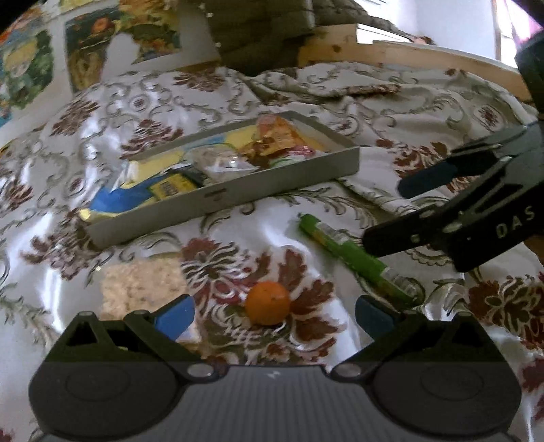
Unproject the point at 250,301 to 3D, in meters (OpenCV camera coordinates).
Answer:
(-0.018, 0.048, 0.180)

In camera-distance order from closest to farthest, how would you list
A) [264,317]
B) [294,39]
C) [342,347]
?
1. [342,347]
2. [264,317]
3. [294,39]

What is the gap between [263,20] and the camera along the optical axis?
625mm

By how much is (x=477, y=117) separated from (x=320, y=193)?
1.115 ft

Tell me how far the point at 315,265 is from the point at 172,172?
0.300m

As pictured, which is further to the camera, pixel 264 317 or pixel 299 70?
pixel 299 70

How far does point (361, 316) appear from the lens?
121mm

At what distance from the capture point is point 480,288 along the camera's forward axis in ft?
0.527

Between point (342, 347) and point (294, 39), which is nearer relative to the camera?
point (342, 347)

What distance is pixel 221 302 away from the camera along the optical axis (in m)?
0.191

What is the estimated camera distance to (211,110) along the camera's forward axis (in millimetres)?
577

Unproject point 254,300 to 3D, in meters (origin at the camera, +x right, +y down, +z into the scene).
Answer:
(-0.015, 0.046, 0.178)

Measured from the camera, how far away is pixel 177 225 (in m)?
0.267

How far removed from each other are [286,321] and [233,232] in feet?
0.381

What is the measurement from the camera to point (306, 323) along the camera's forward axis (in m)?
0.175

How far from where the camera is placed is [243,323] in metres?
0.174

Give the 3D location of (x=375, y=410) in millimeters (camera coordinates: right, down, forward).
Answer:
(22, 39, 43)

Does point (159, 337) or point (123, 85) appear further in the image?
point (123, 85)

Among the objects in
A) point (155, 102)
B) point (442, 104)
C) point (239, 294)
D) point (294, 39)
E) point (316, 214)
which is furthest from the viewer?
point (294, 39)

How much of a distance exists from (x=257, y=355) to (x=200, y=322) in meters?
0.051

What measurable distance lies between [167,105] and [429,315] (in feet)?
2.267

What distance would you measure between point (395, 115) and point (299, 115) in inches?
7.22

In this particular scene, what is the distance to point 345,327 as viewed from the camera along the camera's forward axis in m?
0.165
